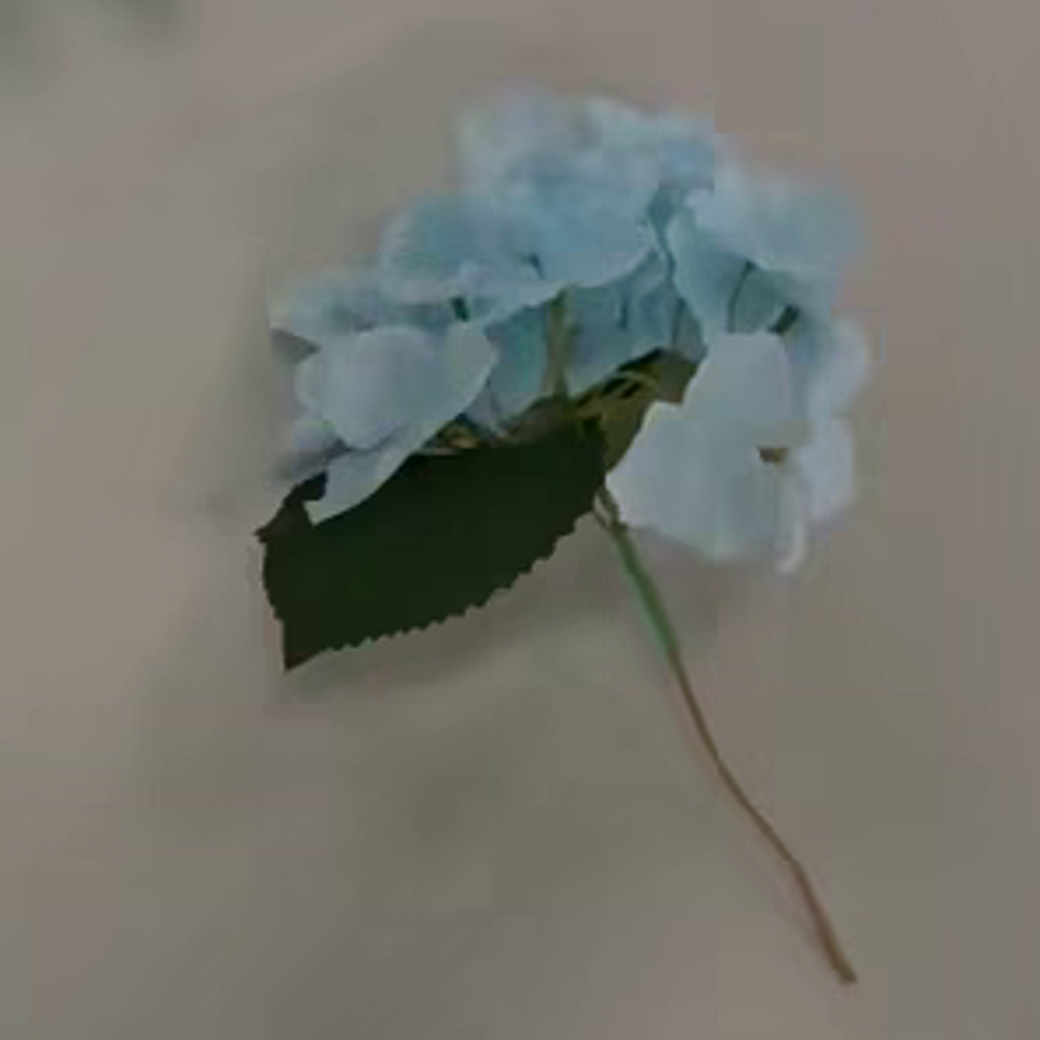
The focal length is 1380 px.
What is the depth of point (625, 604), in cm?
44.5
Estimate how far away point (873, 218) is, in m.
0.520
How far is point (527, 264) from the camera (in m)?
0.344
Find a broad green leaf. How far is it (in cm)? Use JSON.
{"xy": [435, 534], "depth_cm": 34.6}
